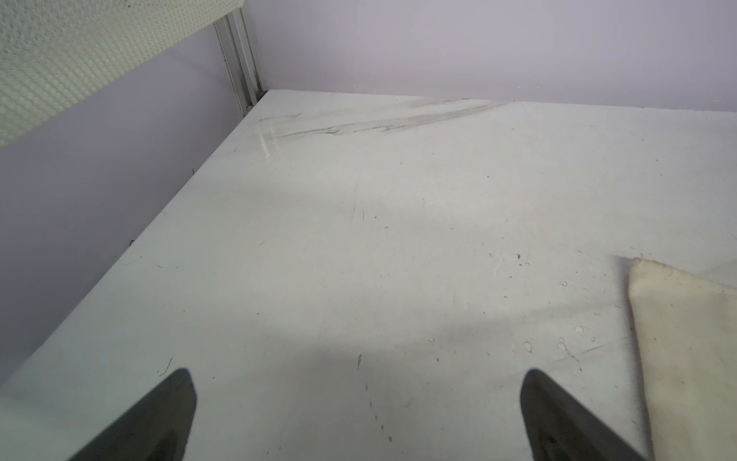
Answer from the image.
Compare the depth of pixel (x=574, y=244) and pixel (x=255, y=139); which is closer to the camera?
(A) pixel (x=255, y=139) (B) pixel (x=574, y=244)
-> (B) pixel (x=574, y=244)
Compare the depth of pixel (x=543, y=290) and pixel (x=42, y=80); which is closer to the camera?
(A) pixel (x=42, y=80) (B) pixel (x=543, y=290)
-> (A) pixel (x=42, y=80)
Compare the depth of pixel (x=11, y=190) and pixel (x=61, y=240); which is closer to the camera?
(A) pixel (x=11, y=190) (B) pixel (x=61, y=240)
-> (A) pixel (x=11, y=190)
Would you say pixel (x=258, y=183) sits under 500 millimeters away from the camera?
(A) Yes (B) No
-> (A) Yes
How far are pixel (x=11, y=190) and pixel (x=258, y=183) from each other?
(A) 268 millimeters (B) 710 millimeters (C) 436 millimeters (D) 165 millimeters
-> (D) 165 millimeters
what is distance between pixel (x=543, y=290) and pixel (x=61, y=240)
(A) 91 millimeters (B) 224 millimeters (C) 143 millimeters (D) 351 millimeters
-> (D) 351 millimeters
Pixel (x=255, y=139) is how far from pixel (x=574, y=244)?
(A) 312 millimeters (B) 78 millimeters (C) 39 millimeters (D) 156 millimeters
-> (A) 312 millimeters
